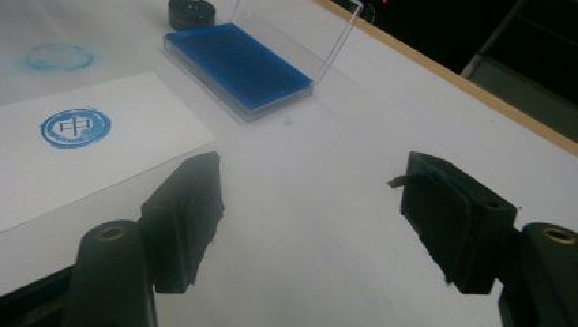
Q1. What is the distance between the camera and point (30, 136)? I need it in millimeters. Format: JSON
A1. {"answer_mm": 199}

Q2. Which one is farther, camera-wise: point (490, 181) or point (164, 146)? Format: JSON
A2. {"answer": "point (490, 181)"}

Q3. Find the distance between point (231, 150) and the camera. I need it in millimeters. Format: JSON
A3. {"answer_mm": 233}

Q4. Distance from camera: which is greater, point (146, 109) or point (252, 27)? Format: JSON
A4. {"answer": "point (252, 27)"}

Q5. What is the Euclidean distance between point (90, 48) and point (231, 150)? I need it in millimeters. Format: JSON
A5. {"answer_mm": 179}

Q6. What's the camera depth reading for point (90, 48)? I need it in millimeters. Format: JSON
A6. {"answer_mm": 277}

